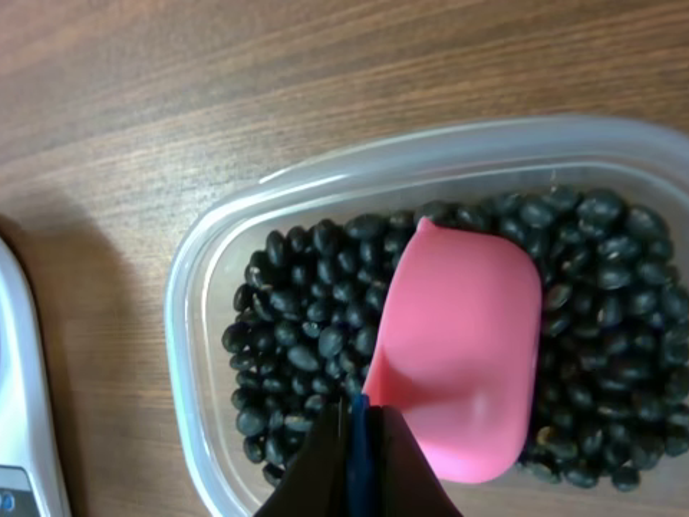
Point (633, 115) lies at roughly 6.1 inches from the camera.
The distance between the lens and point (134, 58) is 9.7 inches.
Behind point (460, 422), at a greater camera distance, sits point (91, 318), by 6.2 inches.
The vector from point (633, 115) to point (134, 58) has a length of 9.3 inches.
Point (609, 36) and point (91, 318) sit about 11.4 inches from each other.
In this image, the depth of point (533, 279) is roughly 5.2 inches.
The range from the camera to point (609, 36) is 6.2 inches.
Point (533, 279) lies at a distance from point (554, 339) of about 0.9 inches.
